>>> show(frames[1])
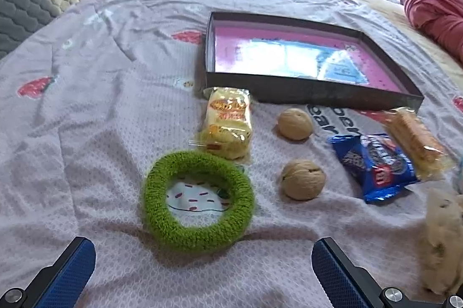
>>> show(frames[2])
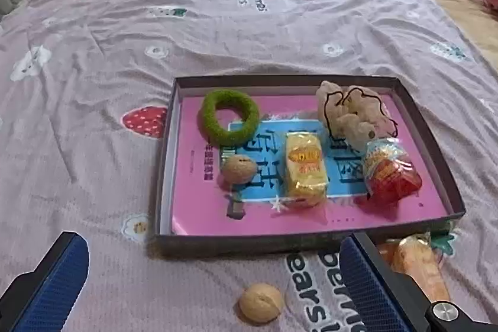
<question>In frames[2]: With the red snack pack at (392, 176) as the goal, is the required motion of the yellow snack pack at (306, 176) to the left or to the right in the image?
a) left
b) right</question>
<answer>b</answer>
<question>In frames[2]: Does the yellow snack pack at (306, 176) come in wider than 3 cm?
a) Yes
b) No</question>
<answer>a</answer>
